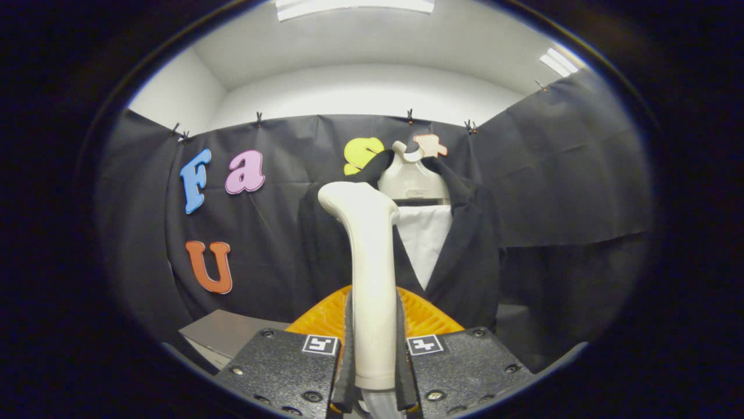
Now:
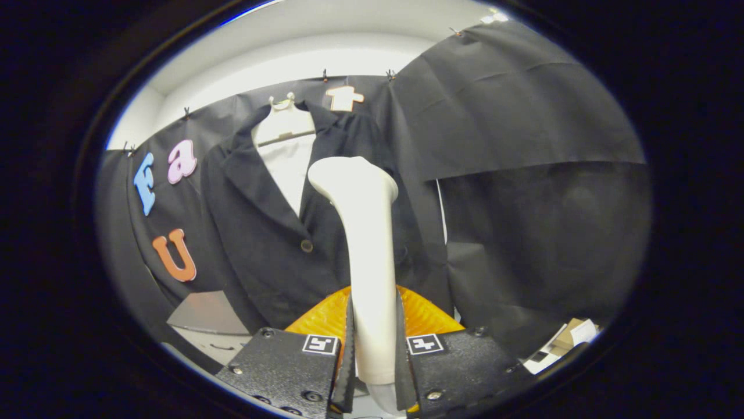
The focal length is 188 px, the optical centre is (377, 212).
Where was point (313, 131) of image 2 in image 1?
[445, 201]
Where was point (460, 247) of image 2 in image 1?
[508, 308]
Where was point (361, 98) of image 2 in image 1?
[445, 150]
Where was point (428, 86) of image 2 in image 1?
[512, 148]
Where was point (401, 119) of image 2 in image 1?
[479, 178]
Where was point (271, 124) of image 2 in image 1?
[397, 178]
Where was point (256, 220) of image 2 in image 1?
hidden
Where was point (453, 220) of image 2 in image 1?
[508, 283]
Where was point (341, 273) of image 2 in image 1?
hidden
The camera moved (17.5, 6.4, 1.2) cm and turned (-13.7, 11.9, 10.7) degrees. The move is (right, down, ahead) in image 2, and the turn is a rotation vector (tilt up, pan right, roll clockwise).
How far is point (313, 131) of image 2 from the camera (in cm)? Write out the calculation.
Match in image 1: (445, 201)
Lens distortion: too large to triangulate
Depth by eye ≈ 32.7 cm
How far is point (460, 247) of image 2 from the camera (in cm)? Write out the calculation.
Match in image 1: (508, 308)
Lens distortion: too large to triangulate
Depth by eye ≈ 89.7 cm
